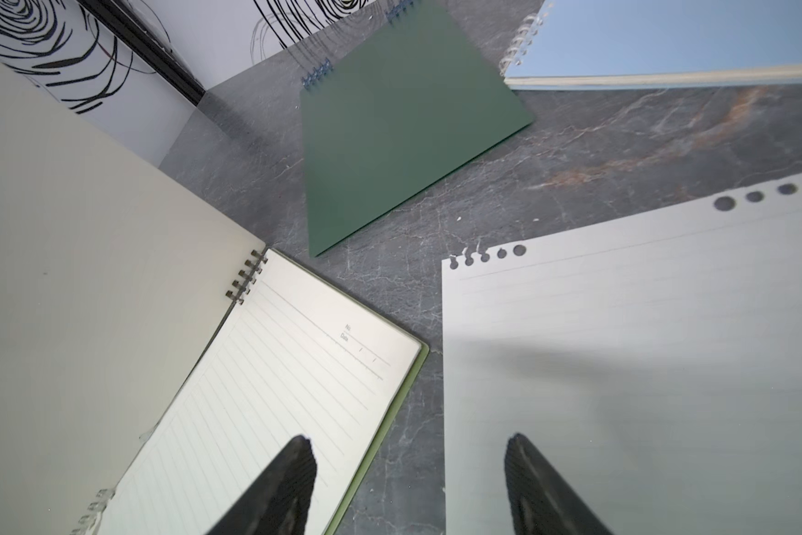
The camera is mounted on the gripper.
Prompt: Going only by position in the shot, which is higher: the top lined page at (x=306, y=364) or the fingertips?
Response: the top lined page at (x=306, y=364)

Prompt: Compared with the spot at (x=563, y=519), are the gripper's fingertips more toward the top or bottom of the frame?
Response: top

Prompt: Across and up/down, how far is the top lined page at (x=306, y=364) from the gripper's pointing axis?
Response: left by 7.0 centimetres; down by 5.4 centimetres

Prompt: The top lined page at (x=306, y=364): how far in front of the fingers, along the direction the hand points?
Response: around 9.6 centimetres

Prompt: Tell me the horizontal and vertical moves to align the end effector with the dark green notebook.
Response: right by 0.1 centimetres; up by 9.2 centimetres

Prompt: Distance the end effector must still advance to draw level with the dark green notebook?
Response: around 24.6 centimetres

